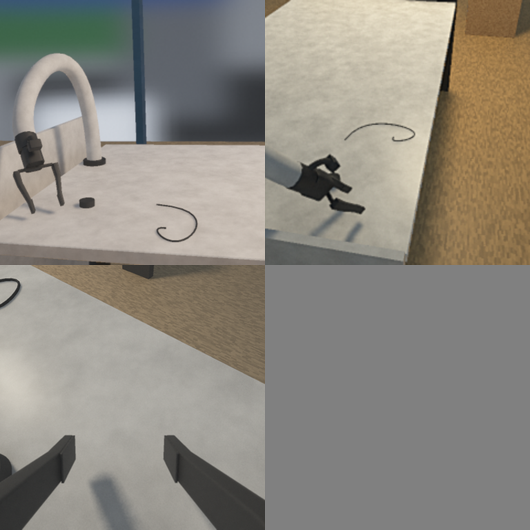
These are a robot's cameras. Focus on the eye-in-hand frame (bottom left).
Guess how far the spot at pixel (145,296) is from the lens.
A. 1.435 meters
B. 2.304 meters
A.
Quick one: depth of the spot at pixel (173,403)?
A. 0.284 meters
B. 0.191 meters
B.
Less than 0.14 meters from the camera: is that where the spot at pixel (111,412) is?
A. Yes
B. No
B.
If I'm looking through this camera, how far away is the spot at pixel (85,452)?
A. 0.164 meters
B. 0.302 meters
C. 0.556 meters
A.
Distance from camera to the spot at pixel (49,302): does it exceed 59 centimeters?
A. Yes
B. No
B.
